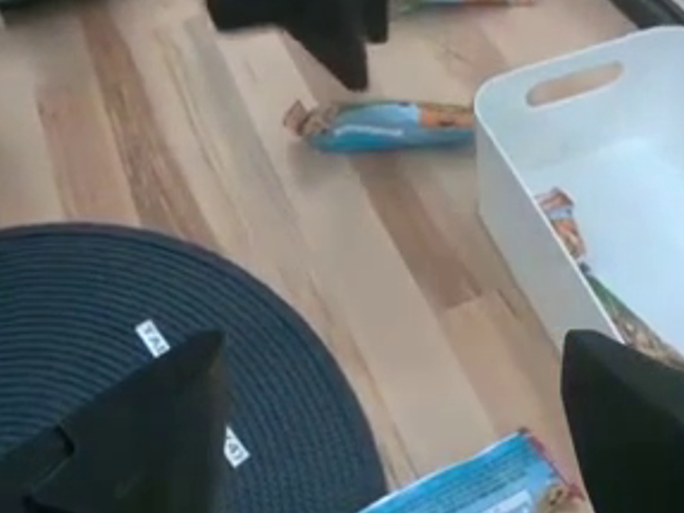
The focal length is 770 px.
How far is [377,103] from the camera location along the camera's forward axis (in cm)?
48.2

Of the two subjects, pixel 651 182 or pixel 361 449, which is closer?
pixel 361 449

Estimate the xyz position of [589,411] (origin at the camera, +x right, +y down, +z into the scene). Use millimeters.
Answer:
(31, 19, 99)

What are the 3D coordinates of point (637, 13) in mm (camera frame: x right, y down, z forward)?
(203, -167, 529)

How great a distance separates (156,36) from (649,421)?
1.749 ft

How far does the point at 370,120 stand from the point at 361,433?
0.626ft

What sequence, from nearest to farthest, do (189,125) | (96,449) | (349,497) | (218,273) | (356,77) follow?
(96,449) → (349,497) → (356,77) → (218,273) → (189,125)

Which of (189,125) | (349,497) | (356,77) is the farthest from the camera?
(189,125)

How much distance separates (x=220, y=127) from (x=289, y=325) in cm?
15.8

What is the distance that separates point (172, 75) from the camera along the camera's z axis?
0.533 meters

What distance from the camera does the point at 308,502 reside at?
1.193ft

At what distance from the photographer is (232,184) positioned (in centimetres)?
47.4

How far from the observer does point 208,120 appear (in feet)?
1.664

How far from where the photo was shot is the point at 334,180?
472 millimetres

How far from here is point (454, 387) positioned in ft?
1.291

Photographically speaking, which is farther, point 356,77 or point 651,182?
point 651,182

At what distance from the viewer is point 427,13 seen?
554 mm

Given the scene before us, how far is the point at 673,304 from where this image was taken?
16.06 inches

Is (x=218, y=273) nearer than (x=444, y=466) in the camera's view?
No

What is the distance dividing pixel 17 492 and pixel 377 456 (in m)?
0.324

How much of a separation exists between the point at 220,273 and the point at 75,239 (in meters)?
0.094

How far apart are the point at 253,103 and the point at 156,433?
45.7cm

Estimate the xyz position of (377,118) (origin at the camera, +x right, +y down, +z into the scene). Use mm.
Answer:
(21, -84, 469)
